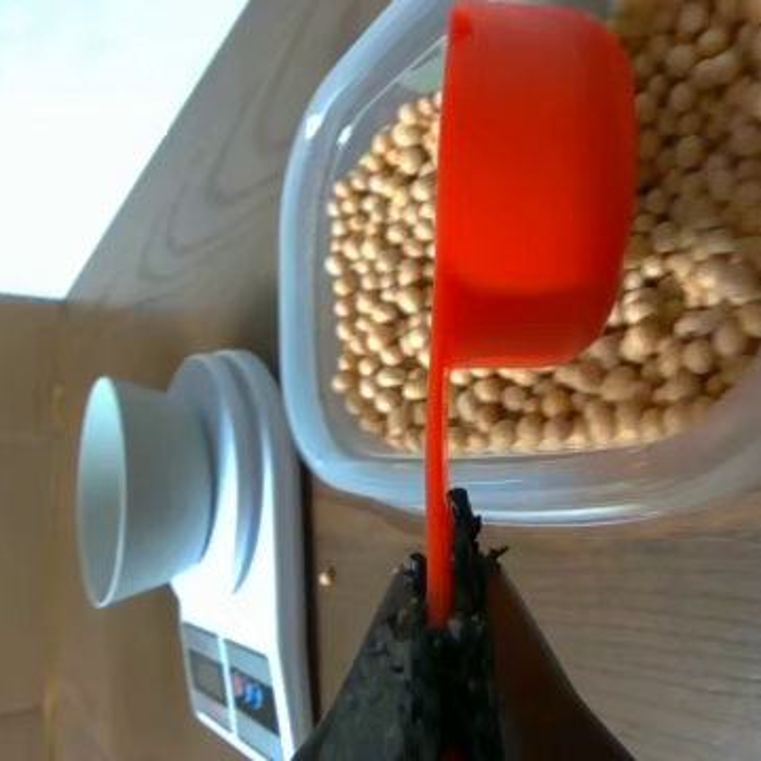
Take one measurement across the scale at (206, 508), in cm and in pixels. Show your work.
Real size ≈ 22.4 cm
Edge pixels: (183, 364), (199, 718)
Size in the image = √((199 − 183)² + (718 − 364)²) = 354 px
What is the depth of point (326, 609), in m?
0.330
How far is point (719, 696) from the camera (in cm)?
16.8
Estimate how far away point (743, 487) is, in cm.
9.6
